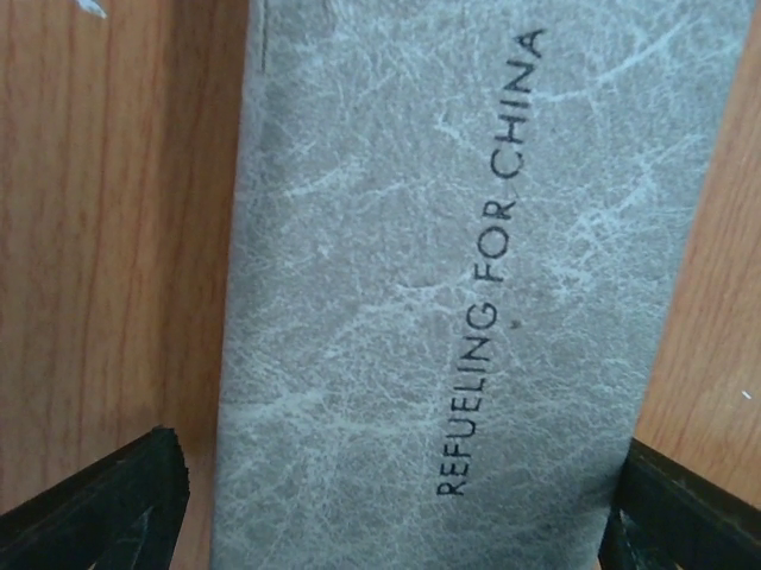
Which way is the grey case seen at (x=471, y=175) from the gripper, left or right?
Right, no doubt.
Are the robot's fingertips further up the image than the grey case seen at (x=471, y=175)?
No.
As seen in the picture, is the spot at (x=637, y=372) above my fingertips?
Yes.
